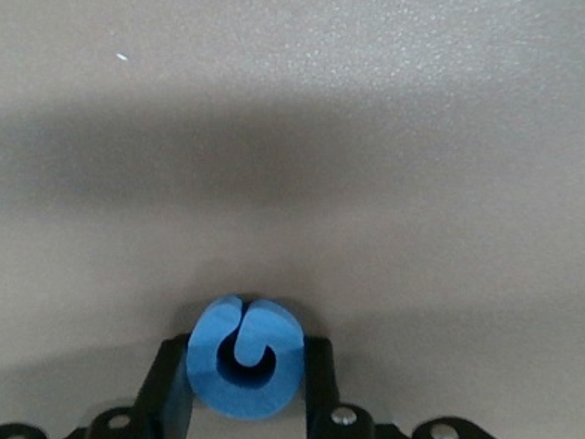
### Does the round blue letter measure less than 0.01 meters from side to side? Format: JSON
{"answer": false}

